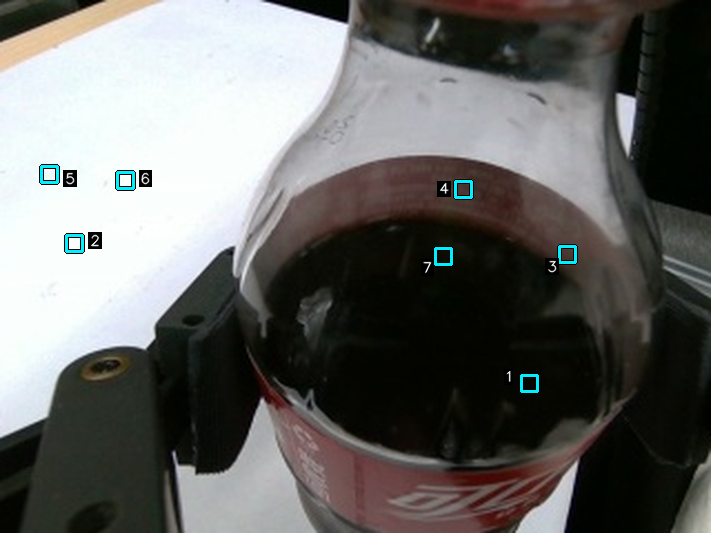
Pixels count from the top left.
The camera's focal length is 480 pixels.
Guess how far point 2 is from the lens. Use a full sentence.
Judging by eye, point 2 is 29.1 centimetres from the camera.
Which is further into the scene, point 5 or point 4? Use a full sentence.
Checking point 5 against point 4, the farther from the camera turns out to be point 5.
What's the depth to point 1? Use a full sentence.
In this image, the depth of point 1 is roughly 6.5 centimetres.
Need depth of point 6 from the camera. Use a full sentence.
The camera is separated from point 6 by 32.8 centimetres.
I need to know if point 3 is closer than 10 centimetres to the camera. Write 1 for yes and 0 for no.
1
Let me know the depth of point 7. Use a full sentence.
Relative to the camera, point 7 sits at a depth of 6.4 centimetres.
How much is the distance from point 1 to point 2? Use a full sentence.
The distance separating point 1 and point 2 is roughly 29.4 centimetres.
